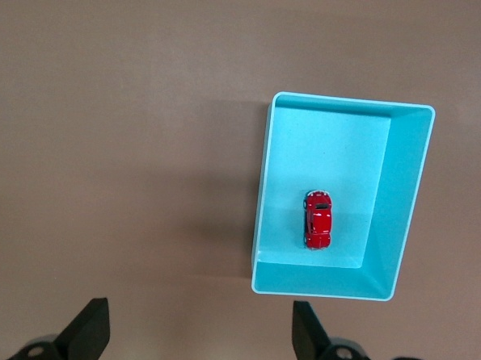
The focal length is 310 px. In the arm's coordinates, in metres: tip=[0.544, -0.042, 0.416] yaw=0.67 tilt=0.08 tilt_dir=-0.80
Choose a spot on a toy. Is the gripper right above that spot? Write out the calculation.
Toy: at (318, 219)
Going straight down, the gripper lands at: (214, 182)
Offset right in the image: about 0.180 m
Offset up in the image: about -0.060 m
Image right, in the arm's axes = (cos(yaw), sin(yaw)) = (cos(0.67), sin(0.67)) = (0.784, 0.621)
Image up, in the arm's axes = (-sin(yaw), cos(yaw)) = (-0.621, 0.784)
Move = offset right * image right + offset up * image up = 0.180 * (0.784, 0.621) + (-0.060) * (-0.621, 0.784) = (0.178, 0.065) m
Goal = tip + move = (0.544, -0.042) + (0.178, 0.065) = (0.722, 0.023) m
Distance to move = sqrt(0.178^2 + 0.065^2) = 0.189 m
Lined up (within 0.02 m)? 0.189 >= 0.02, so no
